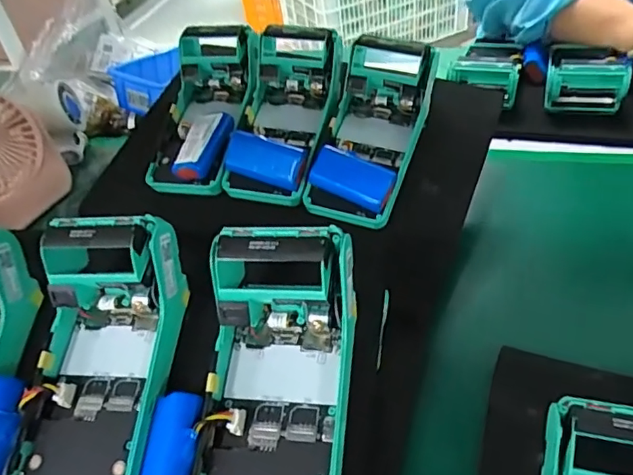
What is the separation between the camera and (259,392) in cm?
29.7

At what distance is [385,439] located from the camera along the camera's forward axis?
0.314 m

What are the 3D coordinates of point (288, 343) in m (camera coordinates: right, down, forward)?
(-0.016, 0.062, 0.309)

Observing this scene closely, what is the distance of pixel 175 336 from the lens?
1.071 feet

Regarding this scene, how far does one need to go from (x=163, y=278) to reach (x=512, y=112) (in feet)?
1.586

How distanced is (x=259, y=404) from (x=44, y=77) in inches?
21.36

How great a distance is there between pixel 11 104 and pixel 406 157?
1.310 feet

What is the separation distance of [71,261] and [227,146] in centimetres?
18.5

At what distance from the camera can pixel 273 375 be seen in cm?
30.1

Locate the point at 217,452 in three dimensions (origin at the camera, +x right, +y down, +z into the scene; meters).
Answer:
(-0.053, 0.116, 0.282)

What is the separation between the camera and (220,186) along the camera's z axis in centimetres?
45.8

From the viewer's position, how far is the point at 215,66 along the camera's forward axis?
0.508m

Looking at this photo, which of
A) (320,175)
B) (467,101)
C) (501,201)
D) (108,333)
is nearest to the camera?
(108,333)

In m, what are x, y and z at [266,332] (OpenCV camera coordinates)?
(-0.030, 0.056, 0.310)

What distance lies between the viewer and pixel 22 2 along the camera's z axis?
26.24 inches

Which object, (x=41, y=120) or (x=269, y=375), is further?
(x=41, y=120)

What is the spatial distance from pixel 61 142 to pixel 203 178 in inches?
9.56

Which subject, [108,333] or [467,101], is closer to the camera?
[108,333]

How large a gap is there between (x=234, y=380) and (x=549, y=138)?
1.558 feet

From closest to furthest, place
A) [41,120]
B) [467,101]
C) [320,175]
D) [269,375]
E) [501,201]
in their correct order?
[269,375] → [320,175] → [467,101] → [41,120] → [501,201]

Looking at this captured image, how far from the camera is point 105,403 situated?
30.4 cm

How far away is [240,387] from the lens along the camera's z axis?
302 millimetres

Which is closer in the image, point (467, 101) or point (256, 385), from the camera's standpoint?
point (256, 385)
